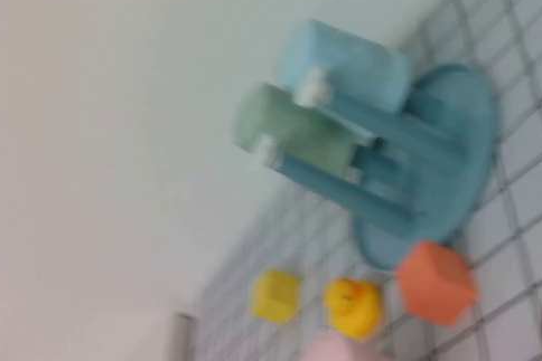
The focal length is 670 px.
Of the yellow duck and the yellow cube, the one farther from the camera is the yellow cube.
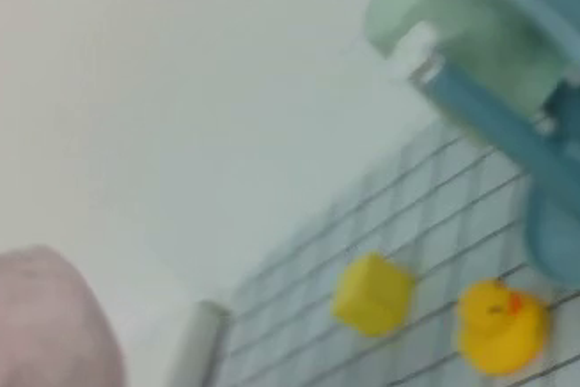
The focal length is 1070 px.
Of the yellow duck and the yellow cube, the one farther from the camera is the yellow cube.
